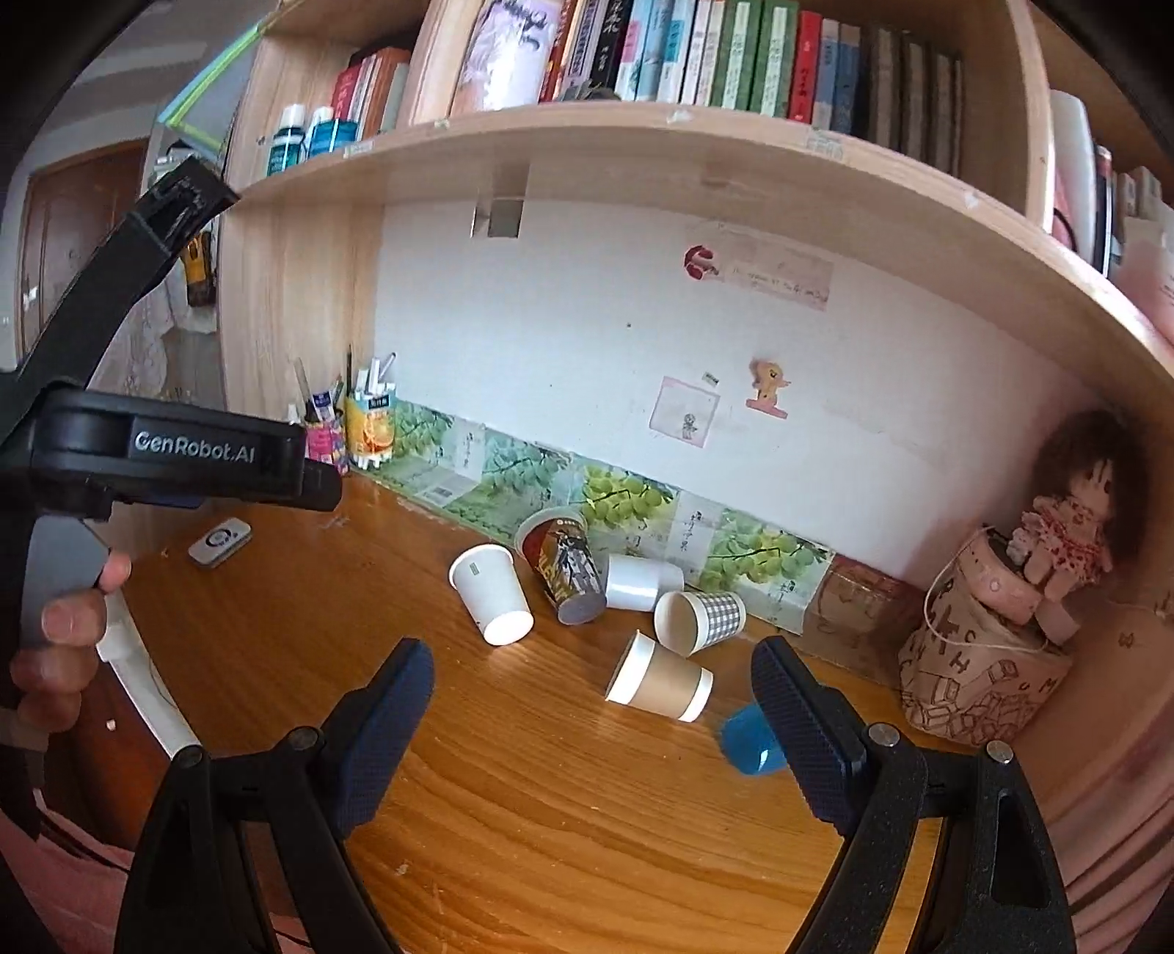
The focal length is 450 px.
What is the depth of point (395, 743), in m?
0.085
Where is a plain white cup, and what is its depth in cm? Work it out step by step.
Location: (483, 574)
Edges: (469, 549), (523, 637)
Size in pixels = √((523 - 469)² + (637 - 549)²) = 103 px
Actual size ≈ 10.5 cm
Distance from the camera = focal length × actual size / size in pixels = 450 × 10.5 / 103 = 45.9 cm
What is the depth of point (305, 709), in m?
0.323
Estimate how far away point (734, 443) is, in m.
0.517
